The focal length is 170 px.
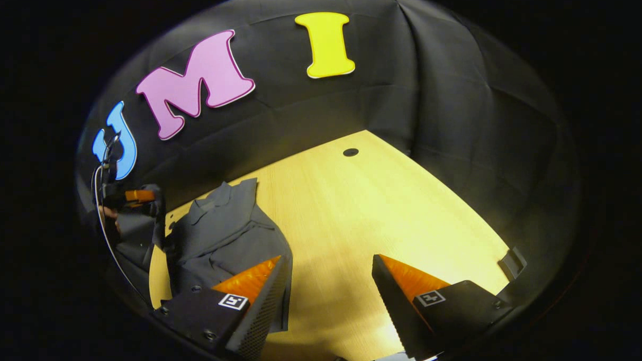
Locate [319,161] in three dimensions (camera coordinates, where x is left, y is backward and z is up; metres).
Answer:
(0.006, -0.598, 0.078)

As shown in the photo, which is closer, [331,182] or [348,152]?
[331,182]

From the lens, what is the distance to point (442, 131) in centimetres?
47.3

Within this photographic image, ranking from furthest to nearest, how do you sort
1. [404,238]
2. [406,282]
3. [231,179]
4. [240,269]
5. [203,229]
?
[231,179] > [203,229] > [240,269] > [404,238] > [406,282]

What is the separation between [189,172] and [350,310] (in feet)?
2.336

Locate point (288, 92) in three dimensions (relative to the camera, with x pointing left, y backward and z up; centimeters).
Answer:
(10.4, -46.6, 31.4)

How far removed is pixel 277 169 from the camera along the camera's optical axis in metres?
0.638

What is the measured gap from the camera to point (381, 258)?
0.412 feet

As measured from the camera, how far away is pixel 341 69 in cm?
44.5

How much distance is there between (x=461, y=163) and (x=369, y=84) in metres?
0.471

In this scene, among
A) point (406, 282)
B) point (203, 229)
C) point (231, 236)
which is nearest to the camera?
point (406, 282)

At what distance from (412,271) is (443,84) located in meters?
0.614

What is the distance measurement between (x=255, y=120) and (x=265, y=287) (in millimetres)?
543

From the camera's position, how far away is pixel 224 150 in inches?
20.93

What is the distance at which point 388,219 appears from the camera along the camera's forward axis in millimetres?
321

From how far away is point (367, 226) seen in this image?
0.325 metres

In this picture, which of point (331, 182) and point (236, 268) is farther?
point (331, 182)

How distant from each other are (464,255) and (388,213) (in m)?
0.194

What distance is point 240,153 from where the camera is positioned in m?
0.576

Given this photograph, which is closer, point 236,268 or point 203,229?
point 236,268

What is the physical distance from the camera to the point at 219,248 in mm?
376

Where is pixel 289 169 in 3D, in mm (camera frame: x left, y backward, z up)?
(116, -611, 45)

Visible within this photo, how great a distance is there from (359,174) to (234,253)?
1.365 ft
